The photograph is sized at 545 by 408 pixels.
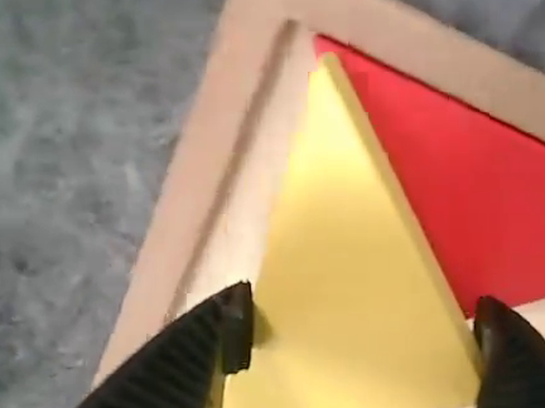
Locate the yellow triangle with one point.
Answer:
(333, 214)

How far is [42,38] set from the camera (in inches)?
4.52

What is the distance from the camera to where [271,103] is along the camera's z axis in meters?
0.113

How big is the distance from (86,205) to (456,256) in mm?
82

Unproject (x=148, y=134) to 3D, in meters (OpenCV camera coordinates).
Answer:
(-0.026, -0.015, 0.123)

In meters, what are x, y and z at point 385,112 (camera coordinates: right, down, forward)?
(0.021, -0.017, 0.106)

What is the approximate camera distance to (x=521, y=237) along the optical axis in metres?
0.116

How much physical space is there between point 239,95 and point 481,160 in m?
0.048

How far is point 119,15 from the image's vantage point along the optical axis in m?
0.112

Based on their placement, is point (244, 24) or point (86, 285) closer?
point (244, 24)

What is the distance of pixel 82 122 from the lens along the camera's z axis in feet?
0.402

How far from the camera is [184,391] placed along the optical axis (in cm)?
9.4

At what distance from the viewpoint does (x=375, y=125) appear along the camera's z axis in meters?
0.107

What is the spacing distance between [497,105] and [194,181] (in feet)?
0.198

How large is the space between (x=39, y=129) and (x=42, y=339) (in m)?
0.059

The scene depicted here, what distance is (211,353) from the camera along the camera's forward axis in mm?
103

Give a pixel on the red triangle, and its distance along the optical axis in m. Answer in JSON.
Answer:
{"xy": [510, 200], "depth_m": 0.112}

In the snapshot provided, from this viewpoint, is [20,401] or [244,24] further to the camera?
[20,401]

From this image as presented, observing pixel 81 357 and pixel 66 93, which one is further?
pixel 81 357
